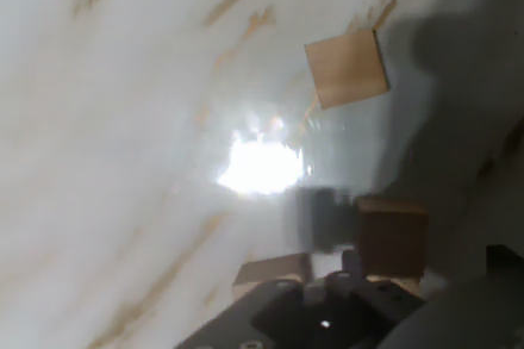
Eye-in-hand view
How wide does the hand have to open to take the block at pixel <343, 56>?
Around 2.9 cm
